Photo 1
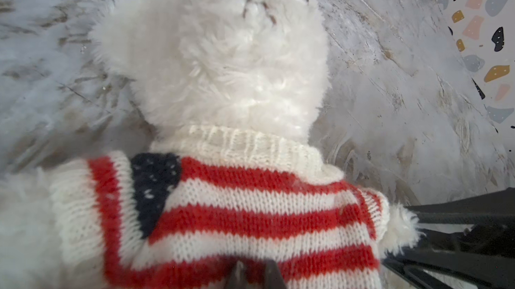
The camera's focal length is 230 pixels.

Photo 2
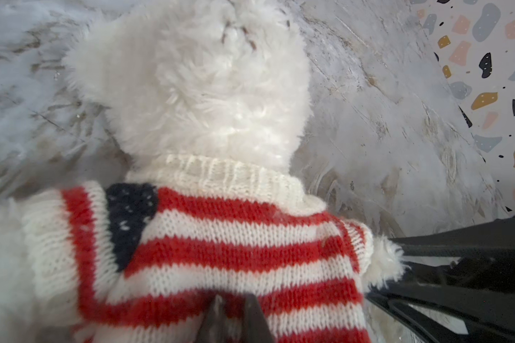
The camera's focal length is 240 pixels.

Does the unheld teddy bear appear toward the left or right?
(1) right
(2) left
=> (2)
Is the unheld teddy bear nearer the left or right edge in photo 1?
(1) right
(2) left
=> (2)
